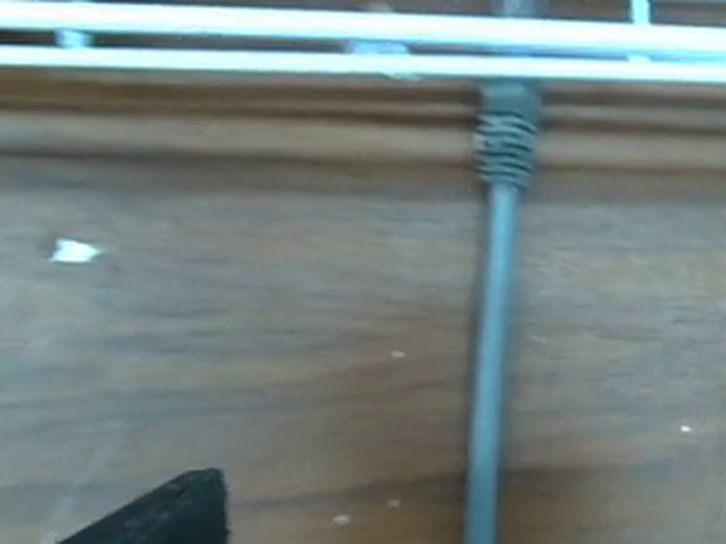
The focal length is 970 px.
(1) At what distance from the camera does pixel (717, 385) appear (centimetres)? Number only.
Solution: 20.5
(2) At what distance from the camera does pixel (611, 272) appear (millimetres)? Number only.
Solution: 208
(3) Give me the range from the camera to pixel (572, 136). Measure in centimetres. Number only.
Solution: 21.1
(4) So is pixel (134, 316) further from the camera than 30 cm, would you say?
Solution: no
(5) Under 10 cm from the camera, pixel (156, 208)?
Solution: no
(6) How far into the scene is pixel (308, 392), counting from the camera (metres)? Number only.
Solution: 0.210
